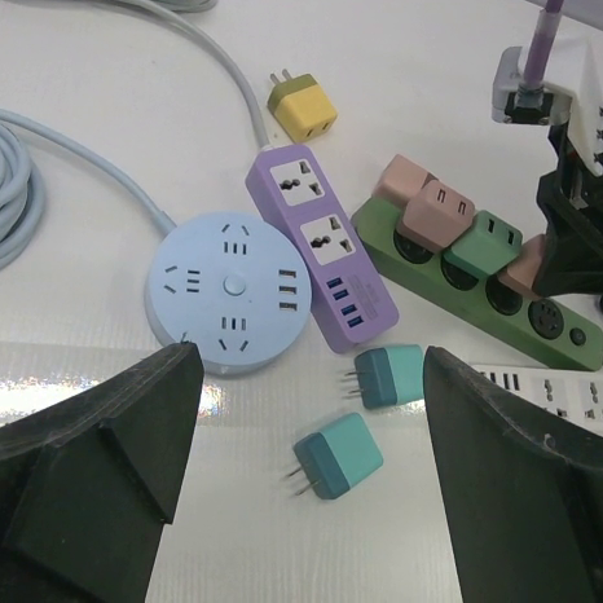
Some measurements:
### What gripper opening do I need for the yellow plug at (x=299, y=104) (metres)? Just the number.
0.044

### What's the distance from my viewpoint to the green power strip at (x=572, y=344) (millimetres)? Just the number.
431

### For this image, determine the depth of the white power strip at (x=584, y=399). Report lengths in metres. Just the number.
0.413

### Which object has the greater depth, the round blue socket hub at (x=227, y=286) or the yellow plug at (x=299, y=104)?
yellow plug

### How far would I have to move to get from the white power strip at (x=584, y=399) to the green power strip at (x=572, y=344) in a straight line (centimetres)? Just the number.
4.7

